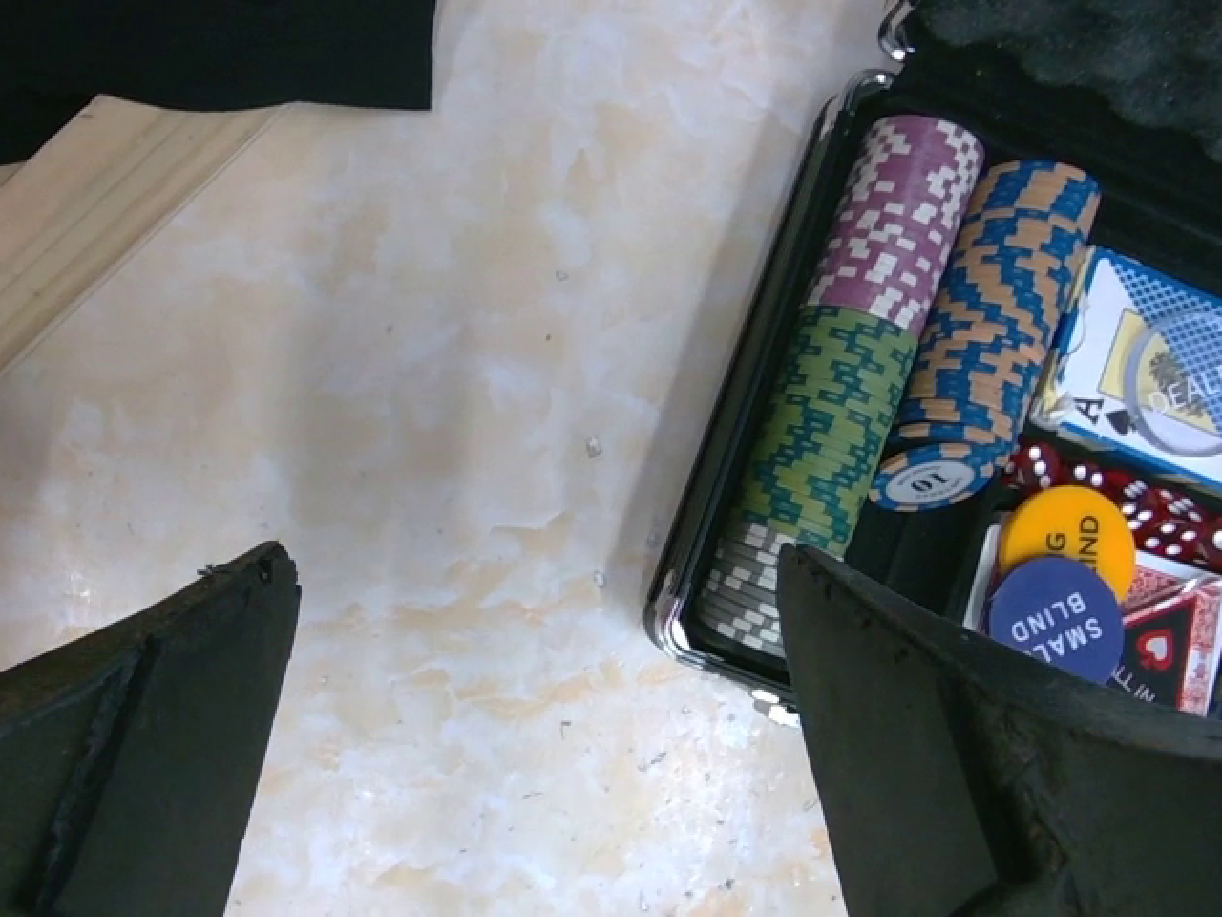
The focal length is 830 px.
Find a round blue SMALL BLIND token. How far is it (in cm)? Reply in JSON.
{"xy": [1053, 610], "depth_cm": 27.1}
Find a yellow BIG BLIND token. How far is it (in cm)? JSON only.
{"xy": [1070, 524], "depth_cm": 27.9}
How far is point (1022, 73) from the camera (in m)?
0.266
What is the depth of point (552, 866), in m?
0.293
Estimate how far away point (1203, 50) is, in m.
0.245
